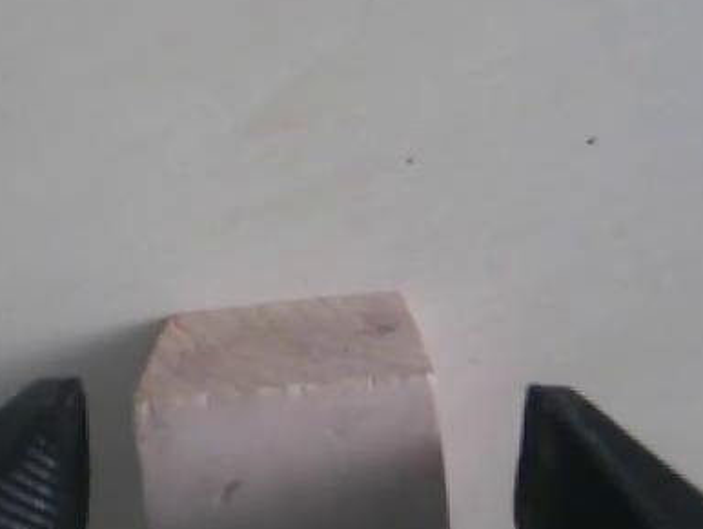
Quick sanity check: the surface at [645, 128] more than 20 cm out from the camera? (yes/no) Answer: no
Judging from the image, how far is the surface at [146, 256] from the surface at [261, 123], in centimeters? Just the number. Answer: 2.9
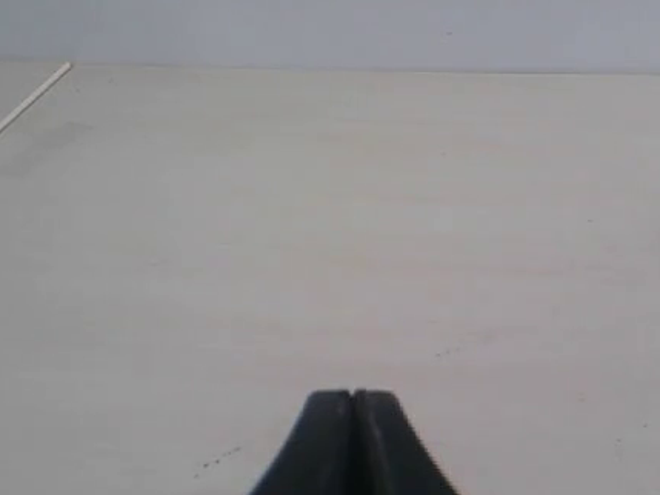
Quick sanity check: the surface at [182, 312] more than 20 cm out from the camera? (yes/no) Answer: yes
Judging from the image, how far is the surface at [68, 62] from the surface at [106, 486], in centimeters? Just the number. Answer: 48.4
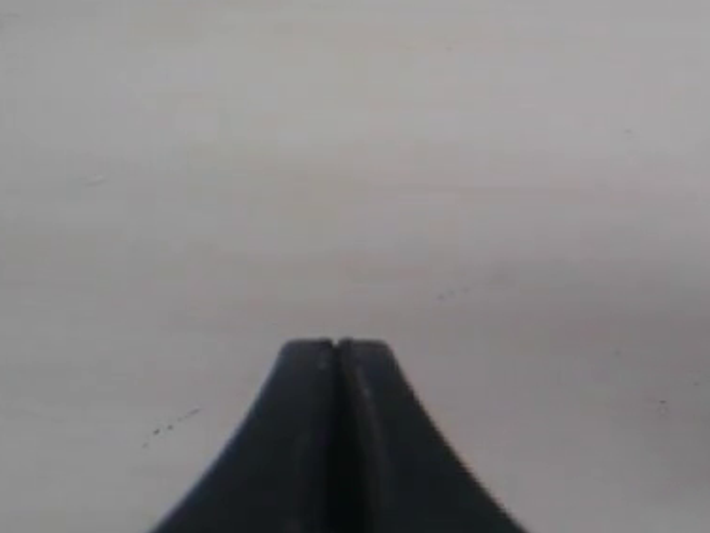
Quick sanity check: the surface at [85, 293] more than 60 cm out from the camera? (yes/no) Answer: no
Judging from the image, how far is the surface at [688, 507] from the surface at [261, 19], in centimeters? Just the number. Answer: 38.3
